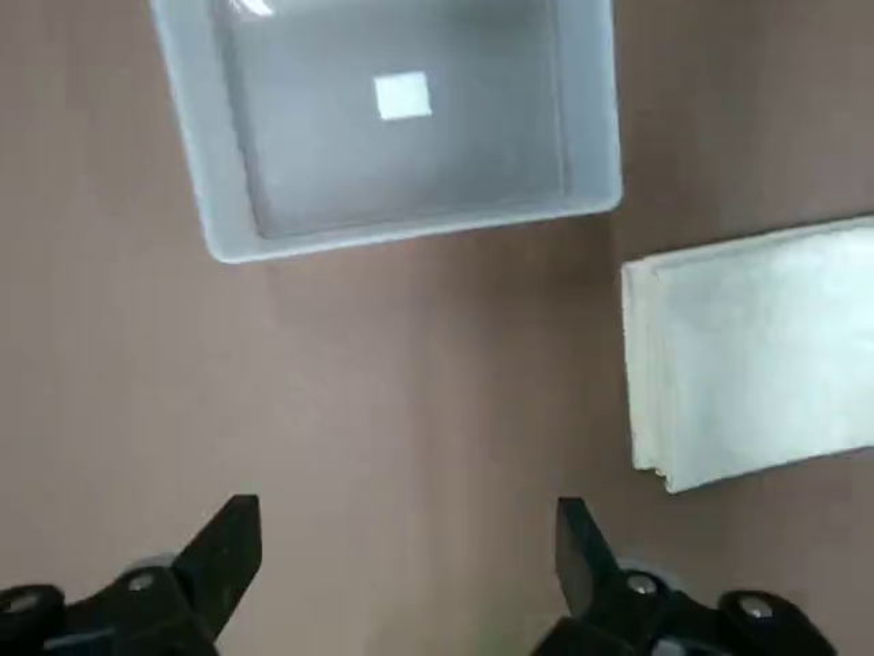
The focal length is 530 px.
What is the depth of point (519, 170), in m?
0.498
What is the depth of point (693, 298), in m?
0.519
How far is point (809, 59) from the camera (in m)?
0.491
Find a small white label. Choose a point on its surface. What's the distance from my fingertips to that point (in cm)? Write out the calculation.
Where the fingertips would meet: pixel (411, 507), depth ≈ 15.6 cm
Small white label: pixel (402, 94), depth ≈ 47.5 cm
Forward = object depth - fingertip depth = 47.5 - 15.6 = 31.9 cm
Right of the fingertips ≈ -2.5 cm
Down from the fingertips ≈ -26.7 cm
Total distance = sqrt(forward^2 + right^2 + down^2) = sqrt(31.9^2 + (-2.5)^2 + (-26.7)^2) = 41.7 cm
